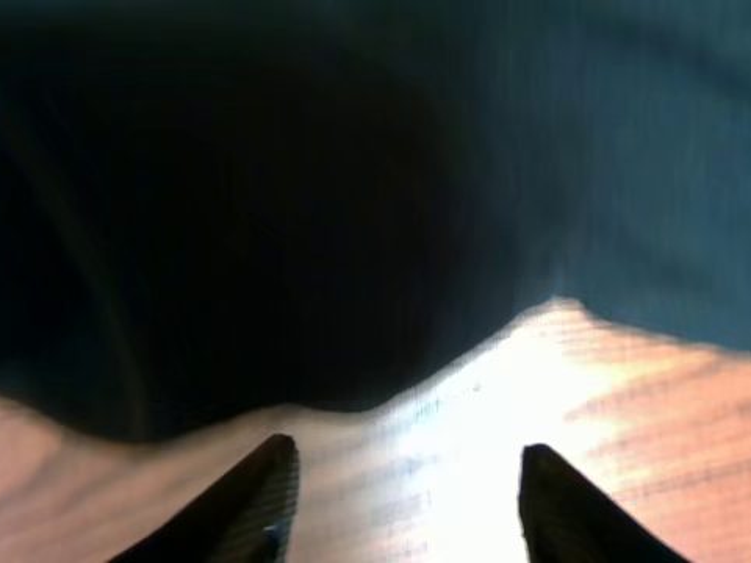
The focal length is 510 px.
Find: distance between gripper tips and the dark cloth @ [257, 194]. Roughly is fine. roughly 3 in
